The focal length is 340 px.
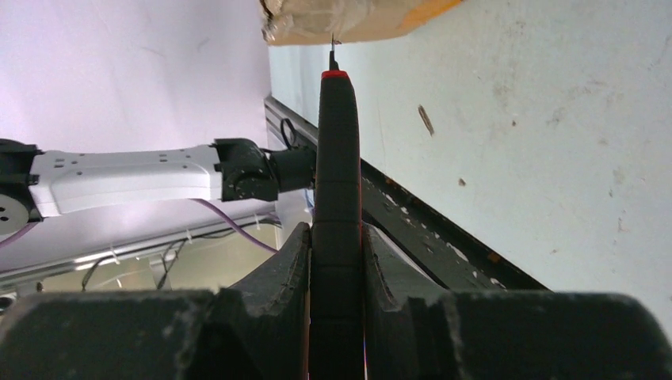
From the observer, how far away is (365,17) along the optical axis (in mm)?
214

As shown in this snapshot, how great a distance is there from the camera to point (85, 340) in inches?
1.26

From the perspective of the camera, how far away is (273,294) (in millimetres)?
76

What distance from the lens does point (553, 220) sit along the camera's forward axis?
19.5cm

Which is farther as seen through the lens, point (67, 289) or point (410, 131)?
point (67, 289)

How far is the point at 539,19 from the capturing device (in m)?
0.18

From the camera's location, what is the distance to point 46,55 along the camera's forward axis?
580mm

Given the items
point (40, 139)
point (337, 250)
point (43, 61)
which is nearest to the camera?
point (337, 250)

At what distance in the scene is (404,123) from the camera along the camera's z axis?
0.31 m

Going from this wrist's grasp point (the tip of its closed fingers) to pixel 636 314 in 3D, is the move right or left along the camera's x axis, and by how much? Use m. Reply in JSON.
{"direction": "right", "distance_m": 0.030}

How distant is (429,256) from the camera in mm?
310

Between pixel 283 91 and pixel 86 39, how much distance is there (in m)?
0.35

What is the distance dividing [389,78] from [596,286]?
0.23 m

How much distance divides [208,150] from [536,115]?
0.39m

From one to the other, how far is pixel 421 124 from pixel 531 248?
129 millimetres

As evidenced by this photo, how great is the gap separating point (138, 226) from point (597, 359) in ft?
2.84

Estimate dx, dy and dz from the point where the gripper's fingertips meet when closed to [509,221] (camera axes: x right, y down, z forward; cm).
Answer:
(11.3, 0.2, 7.4)

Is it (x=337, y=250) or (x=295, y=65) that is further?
(x=295, y=65)

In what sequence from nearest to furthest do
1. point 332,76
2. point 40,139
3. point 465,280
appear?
1. point 332,76
2. point 465,280
3. point 40,139

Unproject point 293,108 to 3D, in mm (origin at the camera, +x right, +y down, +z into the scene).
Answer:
(-79, -145, 598)

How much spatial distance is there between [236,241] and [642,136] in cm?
83.5

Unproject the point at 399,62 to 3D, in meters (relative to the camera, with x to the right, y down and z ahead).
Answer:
(0.053, -0.112, 0.298)

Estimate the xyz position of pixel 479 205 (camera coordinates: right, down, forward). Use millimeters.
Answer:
(101, 11, 246)

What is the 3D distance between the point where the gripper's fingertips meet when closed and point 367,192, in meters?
0.25

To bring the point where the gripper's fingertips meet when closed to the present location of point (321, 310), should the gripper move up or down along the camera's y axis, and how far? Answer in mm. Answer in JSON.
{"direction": "down", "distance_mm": 19}

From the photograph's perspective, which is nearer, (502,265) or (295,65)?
(502,265)

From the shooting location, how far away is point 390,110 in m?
0.33
